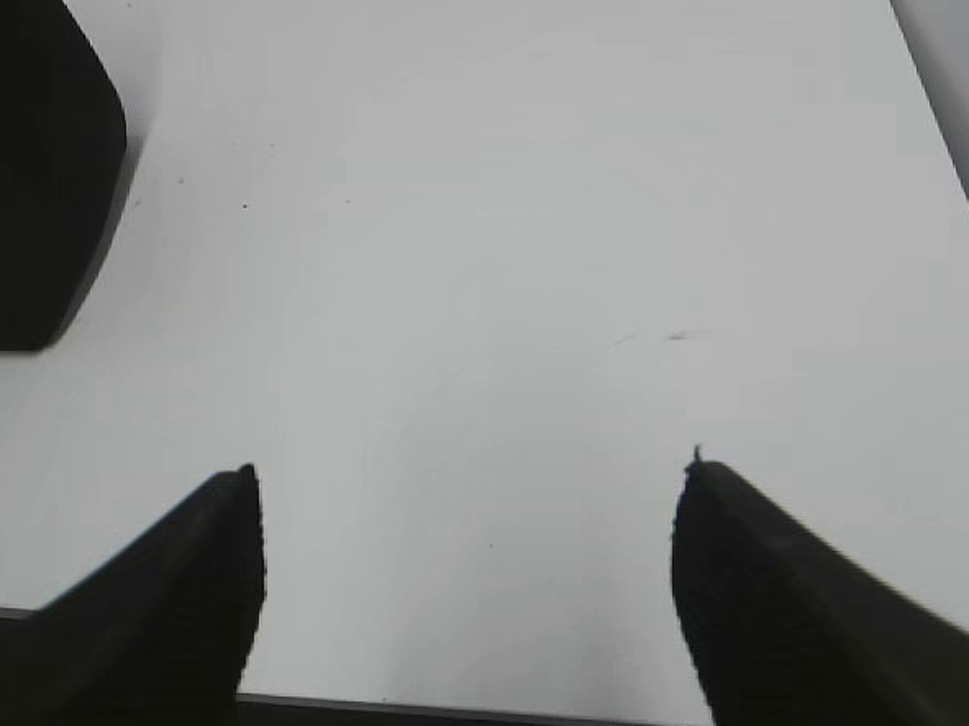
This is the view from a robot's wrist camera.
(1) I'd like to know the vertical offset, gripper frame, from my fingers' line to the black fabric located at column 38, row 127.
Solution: Up: 2.2 cm
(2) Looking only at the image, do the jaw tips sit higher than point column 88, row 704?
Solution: Yes
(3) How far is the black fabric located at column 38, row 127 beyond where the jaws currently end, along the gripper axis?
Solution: 26.4 cm
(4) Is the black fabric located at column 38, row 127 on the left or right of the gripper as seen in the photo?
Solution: Left
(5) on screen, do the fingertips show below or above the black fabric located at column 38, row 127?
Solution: Below
